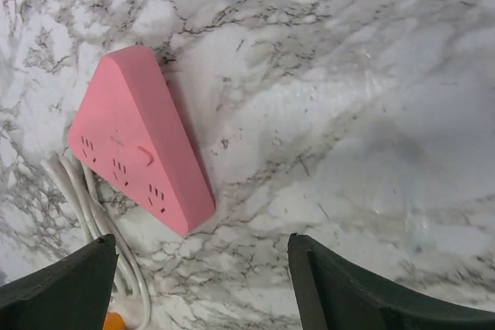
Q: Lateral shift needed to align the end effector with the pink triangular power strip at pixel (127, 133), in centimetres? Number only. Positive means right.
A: -6
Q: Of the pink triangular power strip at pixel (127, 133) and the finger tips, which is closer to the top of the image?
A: the pink triangular power strip at pixel (127, 133)
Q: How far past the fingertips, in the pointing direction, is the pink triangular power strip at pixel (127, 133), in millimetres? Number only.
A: 109
